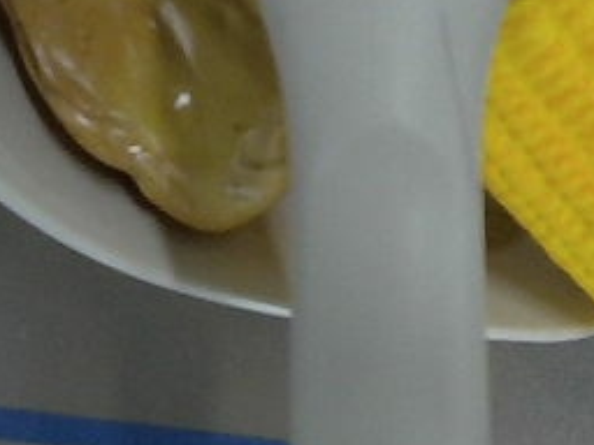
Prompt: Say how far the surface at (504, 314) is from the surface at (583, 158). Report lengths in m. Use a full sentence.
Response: The real-world distance between the surface at (504, 314) and the surface at (583, 158) is approximately 0.051 m.

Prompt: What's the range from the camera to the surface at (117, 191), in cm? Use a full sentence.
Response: The distance from the camera to the surface at (117, 191) is 20.6 cm.

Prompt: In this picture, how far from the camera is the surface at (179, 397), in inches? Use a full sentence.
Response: The surface at (179, 397) has a depth from the camera of 10.8 in.

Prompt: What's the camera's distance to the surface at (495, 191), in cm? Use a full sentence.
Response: The range from the camera to the surface at (495, 191) is 18.3 cm.

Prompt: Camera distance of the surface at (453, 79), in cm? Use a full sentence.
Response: Seen from the camera, the surface at (453, 79) lies at a depth of 11.8 cm.

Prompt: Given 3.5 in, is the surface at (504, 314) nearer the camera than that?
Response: no

